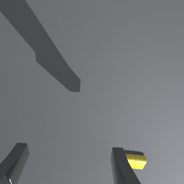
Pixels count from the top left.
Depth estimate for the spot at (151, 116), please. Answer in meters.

About 0.19m.

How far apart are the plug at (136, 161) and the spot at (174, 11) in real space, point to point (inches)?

About 8in.

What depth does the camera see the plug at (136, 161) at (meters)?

About 0.22m.

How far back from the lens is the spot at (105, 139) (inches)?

About 8in.

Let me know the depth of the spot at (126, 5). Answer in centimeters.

About 12cm.

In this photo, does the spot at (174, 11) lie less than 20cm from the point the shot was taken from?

Yes.

